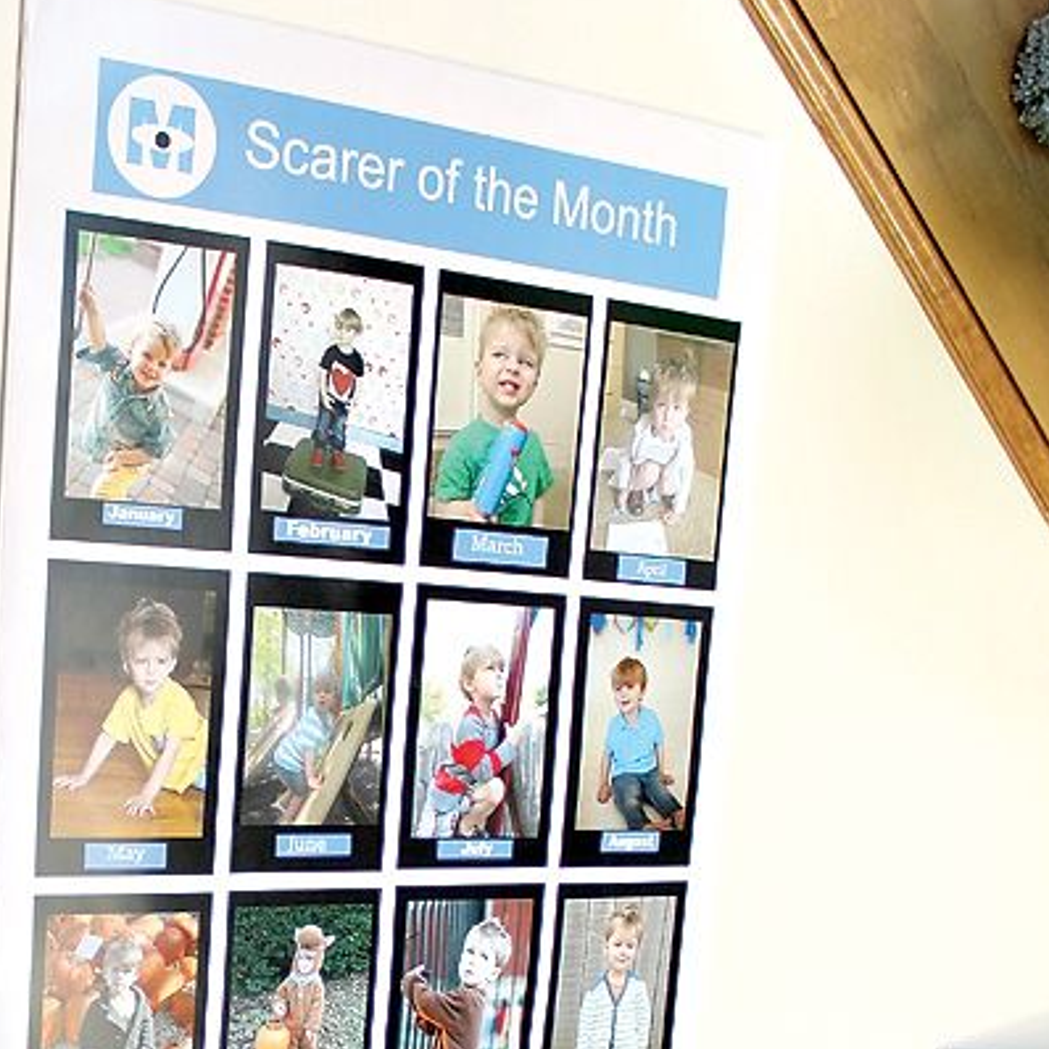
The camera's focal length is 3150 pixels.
Operator: Would a 0.06 m slot accommodate the photograph of child located at (148, 383) widthwise?
(A) Yes
(B) No
Robot: (B) No
Operator: Along whichever side is longest, how long is the photograph of child located at (148, 383)?
(A) 0.05 m
(B) 0.07 m
(C) 0.17 m
(D) 0.11 m
Robot: (C) 0.17 m
Operator: What is the distance between the camera and the photograph of child located at (148, 383)?
(A) 1.74 m
(B) 3.36 m
Robot: (A) 1.74 m
